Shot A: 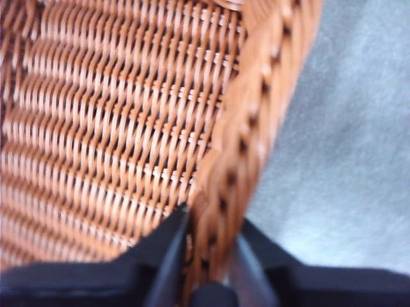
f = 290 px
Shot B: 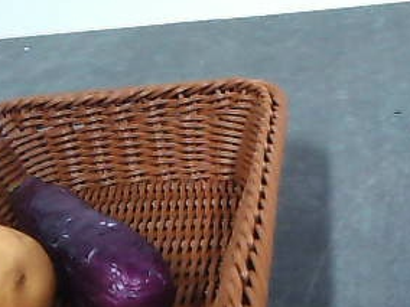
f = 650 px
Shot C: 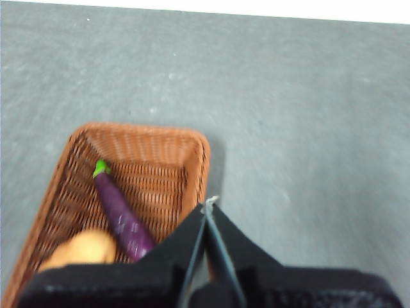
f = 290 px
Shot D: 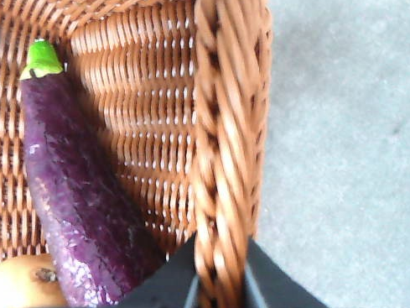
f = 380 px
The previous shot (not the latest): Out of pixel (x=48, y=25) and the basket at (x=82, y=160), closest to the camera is the basket at (x=82, y=160).
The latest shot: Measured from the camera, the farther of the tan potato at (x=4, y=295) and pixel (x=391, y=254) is pixel (x=391, y=254).
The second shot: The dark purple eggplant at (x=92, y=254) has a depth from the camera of 28.7 centimetres.
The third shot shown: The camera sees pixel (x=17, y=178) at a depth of 43.4 centimetres.
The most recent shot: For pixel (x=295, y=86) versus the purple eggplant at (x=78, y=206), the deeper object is pixel (x=295, y=86).
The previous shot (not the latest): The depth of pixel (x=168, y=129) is 39.8 centimetres.
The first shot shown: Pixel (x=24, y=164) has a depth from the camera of 17.7 centimetres.
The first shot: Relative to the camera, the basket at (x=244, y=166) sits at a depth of 9.1 centimetres.
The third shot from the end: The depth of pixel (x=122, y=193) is 41.3 centimetres.
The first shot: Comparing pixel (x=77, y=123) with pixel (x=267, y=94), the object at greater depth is pixel (x=77, y=123).
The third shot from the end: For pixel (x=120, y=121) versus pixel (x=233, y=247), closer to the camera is pixel (x=233, y=247).
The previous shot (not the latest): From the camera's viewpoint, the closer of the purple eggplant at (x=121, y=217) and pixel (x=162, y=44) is the purple eggplant at (x=121, y=217).
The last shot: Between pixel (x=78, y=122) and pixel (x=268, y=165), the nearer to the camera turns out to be pixel (x=78, y=122).
